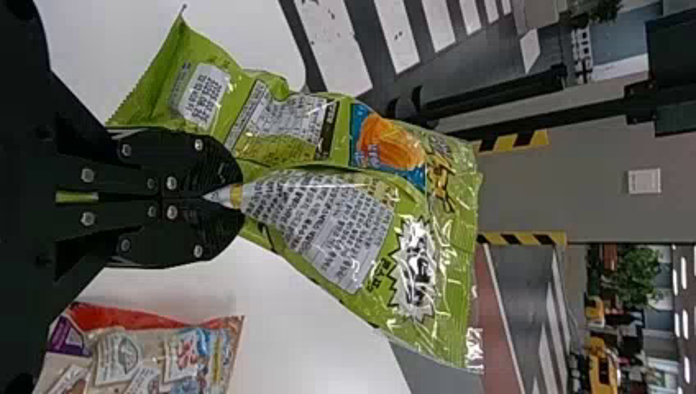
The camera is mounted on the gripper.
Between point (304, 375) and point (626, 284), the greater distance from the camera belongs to point (626, 284).
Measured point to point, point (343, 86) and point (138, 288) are 161.2 cm apart.
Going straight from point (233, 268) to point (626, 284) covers 1030.8 cm.
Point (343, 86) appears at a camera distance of 179.3 cm.
